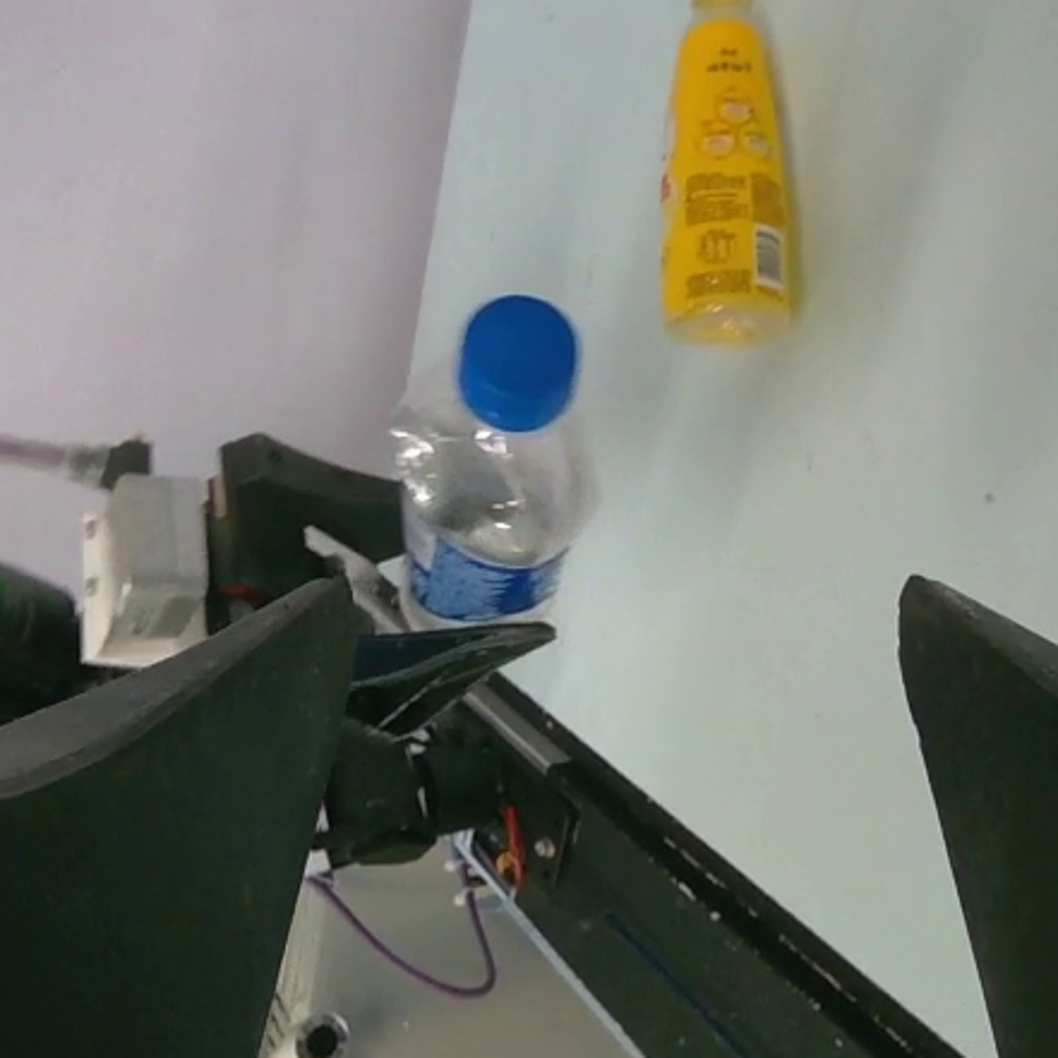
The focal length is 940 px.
Query: If a bug swapped left and right in a detector, which object would it wrongly call the right one, the yellow bottle located at x=725, y=262 or the blue cap located at x=517, y=370?
Result: The blue cap.
Query: If you cut out the blue cap located at x=517, y=370 and the yellow bottle located at x=725, y=262 and pasted them in a row reversing their left-to-right order, which would be leftmost, the blue cap located at x=517, y=370 or the yellow bottle located at x=725, y=262?
Result: The yellow bottle.
Query: Would a sticker reading 'bigger of the pair' be misplaced if it went on the yellow bottle located at x=725, y=262 rather than the blue cap located at x=517, y=370?
Result: No.
